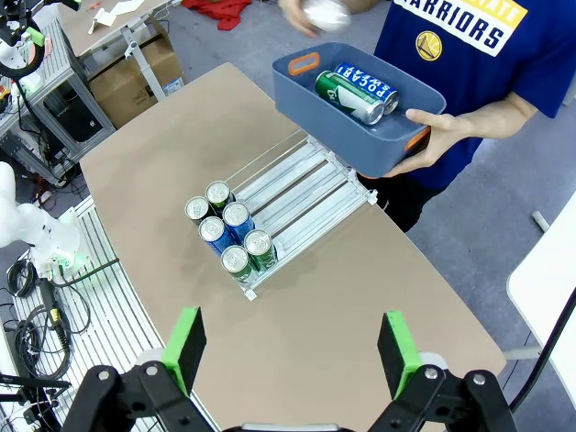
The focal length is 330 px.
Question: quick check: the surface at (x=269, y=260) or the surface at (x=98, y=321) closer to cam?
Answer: surface at (x=269, y=260)

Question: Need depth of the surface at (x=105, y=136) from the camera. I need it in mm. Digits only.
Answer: 1865

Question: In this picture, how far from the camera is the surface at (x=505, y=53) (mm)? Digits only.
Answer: 445

